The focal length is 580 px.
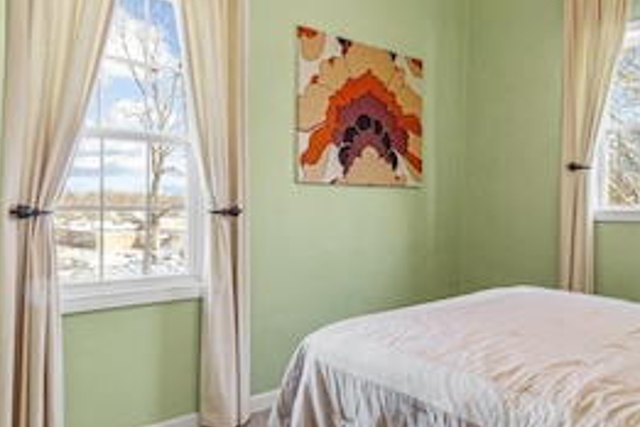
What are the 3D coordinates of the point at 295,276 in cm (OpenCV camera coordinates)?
(-11, 36, 337)

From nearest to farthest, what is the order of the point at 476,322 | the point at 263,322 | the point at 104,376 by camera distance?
the point at 476,322
the point at 104,376
the point at 263,322

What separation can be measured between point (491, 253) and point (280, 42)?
206cm

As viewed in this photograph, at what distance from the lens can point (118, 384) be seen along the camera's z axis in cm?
275

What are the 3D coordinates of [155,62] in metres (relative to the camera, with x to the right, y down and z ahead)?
(-0.75, -0.71, 2.93)

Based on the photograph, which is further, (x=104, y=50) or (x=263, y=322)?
(x=263, y=322)

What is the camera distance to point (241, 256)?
3.00m

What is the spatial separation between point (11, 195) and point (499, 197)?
9.71 feet

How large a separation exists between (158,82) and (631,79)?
272cm

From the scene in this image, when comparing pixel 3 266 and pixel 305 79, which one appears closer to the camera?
pixel 3 266

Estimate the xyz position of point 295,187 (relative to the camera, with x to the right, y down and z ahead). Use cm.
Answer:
(-11, -14, 337)

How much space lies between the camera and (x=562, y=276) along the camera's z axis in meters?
3.50

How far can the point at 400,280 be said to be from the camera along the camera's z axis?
393cm

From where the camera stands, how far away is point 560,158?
11.9 feet

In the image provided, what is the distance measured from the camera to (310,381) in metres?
2.09

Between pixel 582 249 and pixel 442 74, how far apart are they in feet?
5.21

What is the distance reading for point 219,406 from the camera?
115 inches

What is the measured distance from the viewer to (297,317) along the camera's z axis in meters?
3.39

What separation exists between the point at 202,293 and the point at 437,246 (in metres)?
1.86

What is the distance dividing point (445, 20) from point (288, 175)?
70.8 inches

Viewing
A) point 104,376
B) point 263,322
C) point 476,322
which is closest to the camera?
point 476,322

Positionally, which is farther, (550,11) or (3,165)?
(550,11)

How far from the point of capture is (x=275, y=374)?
3327mm
